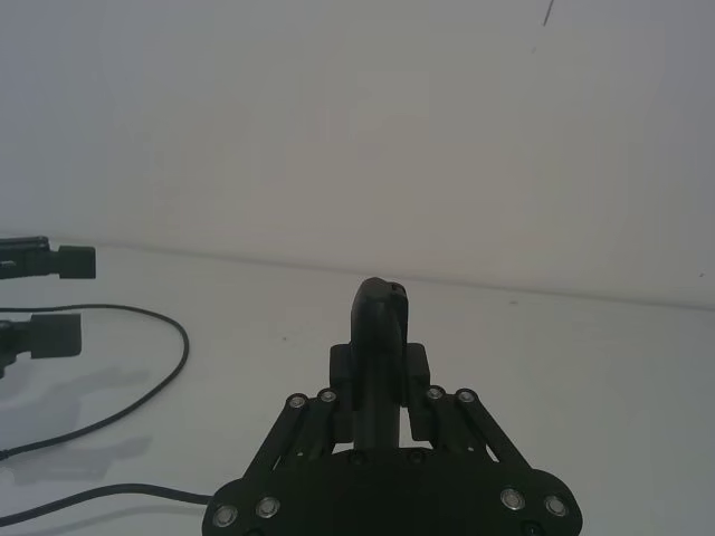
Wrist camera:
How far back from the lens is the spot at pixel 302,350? 445 mm
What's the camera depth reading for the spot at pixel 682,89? 447 mm
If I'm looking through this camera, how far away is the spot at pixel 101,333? 466 mm
